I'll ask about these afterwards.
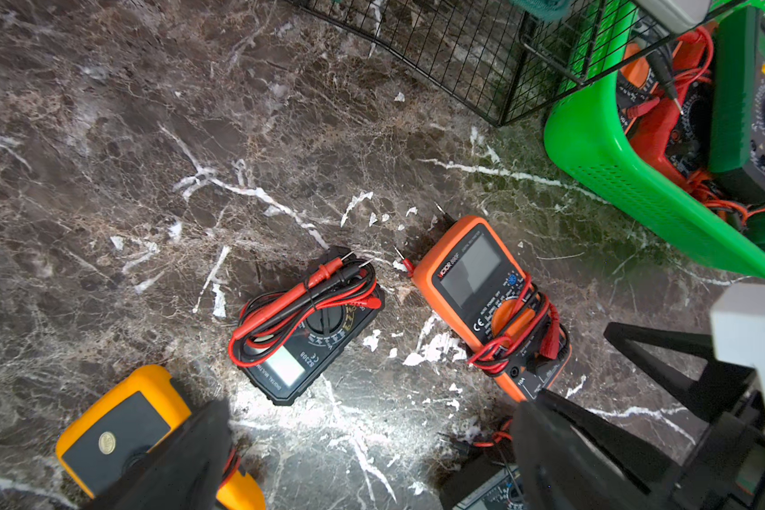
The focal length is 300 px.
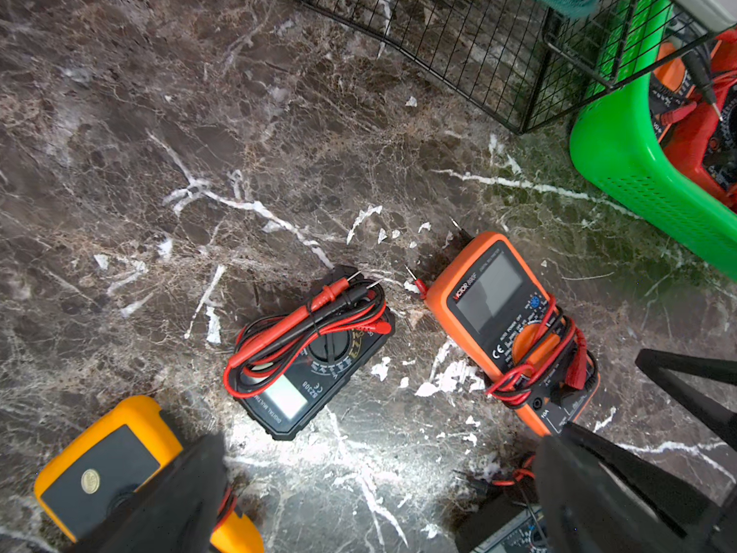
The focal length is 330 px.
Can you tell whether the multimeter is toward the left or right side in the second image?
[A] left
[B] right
[A] left
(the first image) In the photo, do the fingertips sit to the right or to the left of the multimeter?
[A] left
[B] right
[B] right
